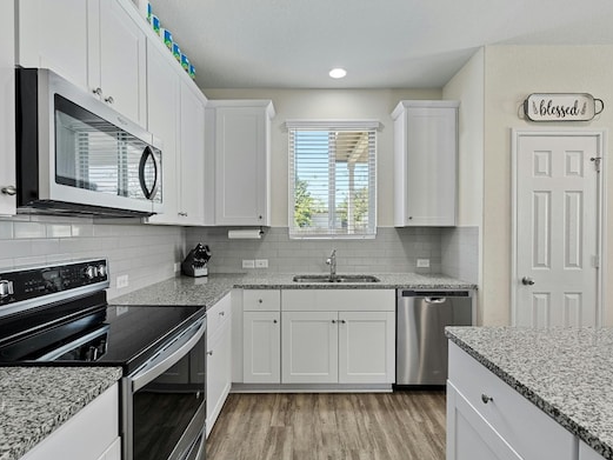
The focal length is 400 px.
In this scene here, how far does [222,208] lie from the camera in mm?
3534

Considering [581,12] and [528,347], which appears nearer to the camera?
[528,347]

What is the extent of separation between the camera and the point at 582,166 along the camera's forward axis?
9.80 feet

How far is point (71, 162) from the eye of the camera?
1.32 m

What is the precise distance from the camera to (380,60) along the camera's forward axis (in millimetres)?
3215

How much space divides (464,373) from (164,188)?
194 centimetres

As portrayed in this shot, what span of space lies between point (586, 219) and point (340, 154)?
6.88 ft

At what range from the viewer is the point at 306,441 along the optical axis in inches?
98.0

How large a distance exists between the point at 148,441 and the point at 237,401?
71.8 inches

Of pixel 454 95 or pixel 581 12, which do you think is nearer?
pixel 581 12

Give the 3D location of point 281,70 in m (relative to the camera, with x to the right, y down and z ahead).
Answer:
(-0.21, -1.35, 3.42)

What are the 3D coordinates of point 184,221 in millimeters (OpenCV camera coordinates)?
(-880, -59, 2917)

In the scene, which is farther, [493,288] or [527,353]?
[493,288]

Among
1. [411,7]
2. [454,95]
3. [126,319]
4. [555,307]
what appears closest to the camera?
[126,319]

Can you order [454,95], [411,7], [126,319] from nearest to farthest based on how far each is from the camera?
[126,319]
[411,7]
[454,95]

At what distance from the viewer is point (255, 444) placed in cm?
246

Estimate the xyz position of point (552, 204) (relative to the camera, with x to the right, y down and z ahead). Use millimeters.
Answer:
(1824, -192, 2988)

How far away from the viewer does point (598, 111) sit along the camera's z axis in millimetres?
2989

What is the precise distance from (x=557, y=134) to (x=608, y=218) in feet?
2.39

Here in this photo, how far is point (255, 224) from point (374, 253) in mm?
1196

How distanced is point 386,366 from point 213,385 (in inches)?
55.0

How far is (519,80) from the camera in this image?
299 centimetres

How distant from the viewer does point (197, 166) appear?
3261mm
